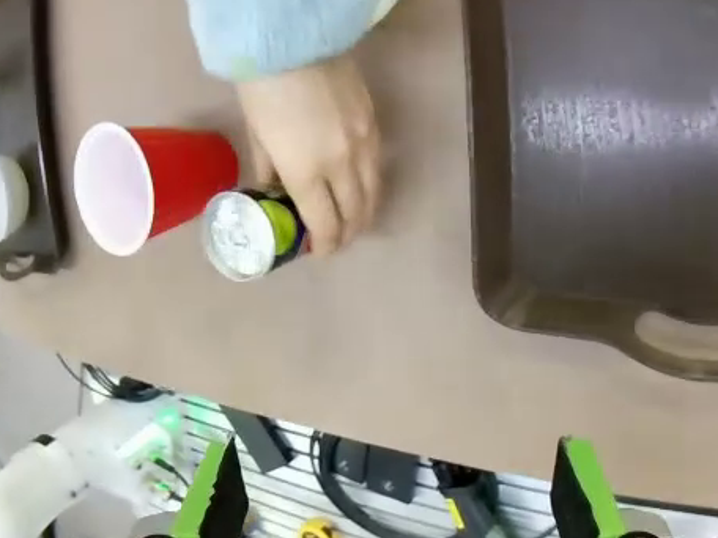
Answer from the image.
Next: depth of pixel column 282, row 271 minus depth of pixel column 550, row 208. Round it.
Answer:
Around 5 in deeper.
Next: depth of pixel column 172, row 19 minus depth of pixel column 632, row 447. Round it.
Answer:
Around 4 in deeper.
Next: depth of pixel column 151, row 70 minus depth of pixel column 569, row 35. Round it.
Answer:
Around 7 in deeper.
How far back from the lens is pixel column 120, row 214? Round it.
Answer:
The depth is 15 in.
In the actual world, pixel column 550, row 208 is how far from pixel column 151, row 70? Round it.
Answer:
Roughly 15 in in a straight line.
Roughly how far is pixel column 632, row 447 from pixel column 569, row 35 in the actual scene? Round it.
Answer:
Around 11 in, point to point.
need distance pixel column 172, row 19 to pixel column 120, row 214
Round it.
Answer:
8 in
